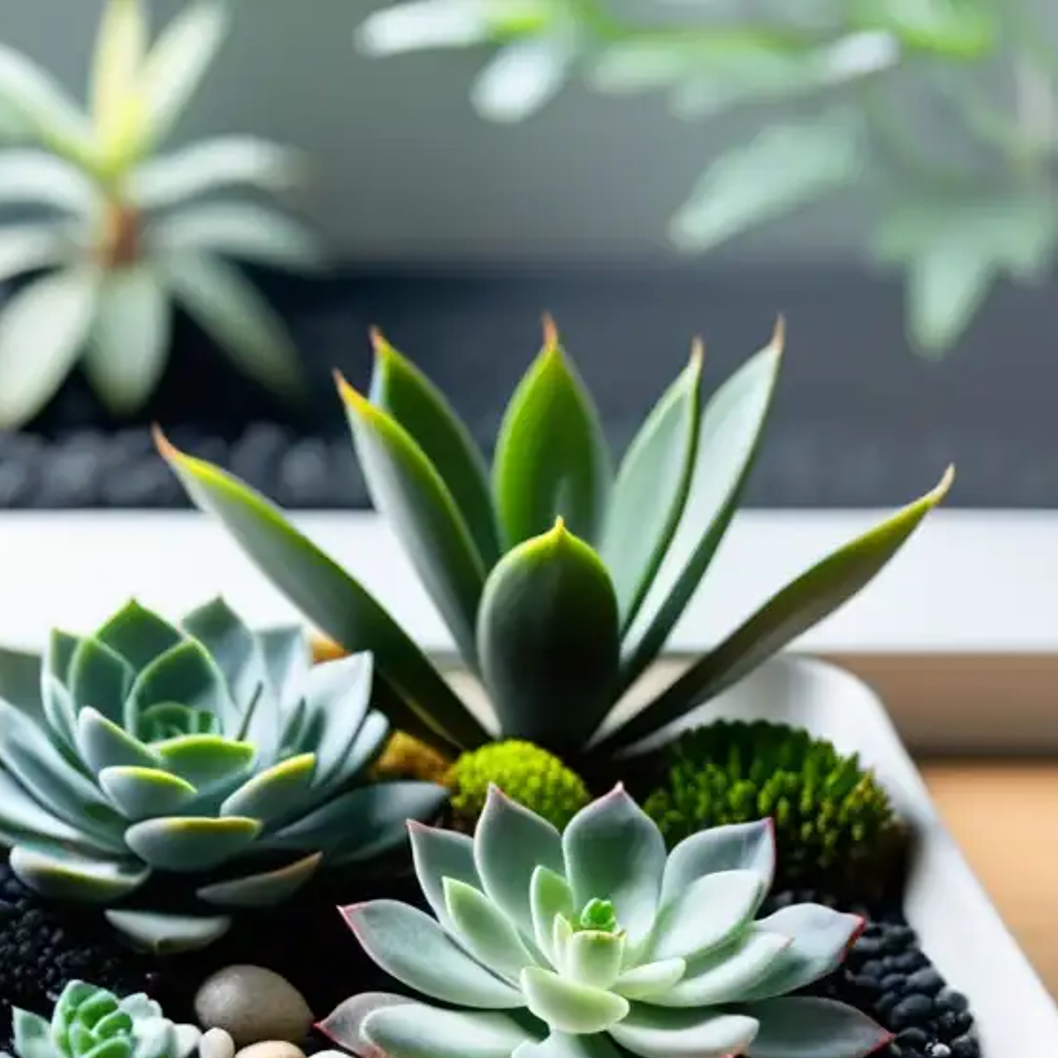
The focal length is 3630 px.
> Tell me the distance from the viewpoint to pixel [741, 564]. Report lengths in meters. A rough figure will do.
0.87 m
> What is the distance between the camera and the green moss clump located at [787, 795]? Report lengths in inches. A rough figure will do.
27 in
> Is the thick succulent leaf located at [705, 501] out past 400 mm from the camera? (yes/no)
Yes
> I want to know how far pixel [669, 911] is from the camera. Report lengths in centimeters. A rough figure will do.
62 cm
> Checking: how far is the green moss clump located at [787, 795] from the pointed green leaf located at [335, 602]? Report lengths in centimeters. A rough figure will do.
9 cm
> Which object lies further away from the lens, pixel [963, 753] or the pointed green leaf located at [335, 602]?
Pixel [963, 753]
